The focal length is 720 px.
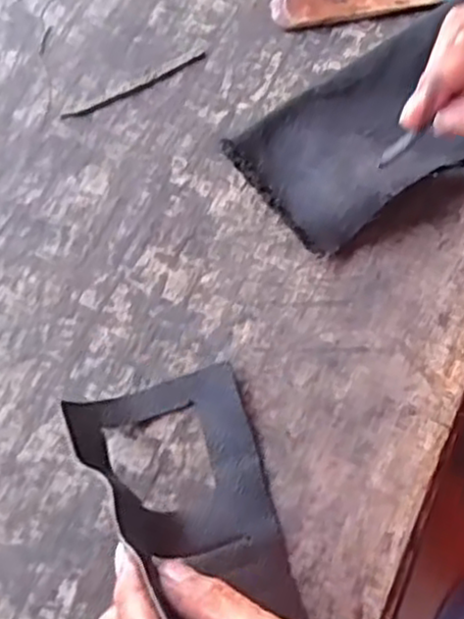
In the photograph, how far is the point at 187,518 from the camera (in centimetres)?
36.9

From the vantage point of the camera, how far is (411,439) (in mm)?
365

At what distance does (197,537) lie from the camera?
365 mm

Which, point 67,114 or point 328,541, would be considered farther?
point 67,114

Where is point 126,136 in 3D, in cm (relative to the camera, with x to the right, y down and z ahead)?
(-6.0, -10.3, 42.8)

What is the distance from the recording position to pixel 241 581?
0.36 m

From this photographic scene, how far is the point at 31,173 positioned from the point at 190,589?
24.0 cm

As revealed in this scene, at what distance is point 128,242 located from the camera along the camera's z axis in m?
0.41

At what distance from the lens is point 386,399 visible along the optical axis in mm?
370

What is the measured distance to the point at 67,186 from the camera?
0.42m

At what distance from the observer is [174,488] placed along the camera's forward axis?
375mm

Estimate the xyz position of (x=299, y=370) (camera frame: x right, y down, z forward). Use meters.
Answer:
(0.037, 0.030, 0.381)

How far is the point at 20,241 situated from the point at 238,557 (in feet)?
0.66

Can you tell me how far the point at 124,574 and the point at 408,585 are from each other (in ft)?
1.01

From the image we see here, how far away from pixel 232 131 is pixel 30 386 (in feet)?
0.57

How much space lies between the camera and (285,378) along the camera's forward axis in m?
0.38

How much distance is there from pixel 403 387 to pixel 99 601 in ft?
0.56

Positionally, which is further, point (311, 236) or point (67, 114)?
point (67, 114)

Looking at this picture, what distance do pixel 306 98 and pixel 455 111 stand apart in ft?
0.44

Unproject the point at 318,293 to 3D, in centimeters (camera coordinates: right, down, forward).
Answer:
(4.8, -1.0, 38.9)
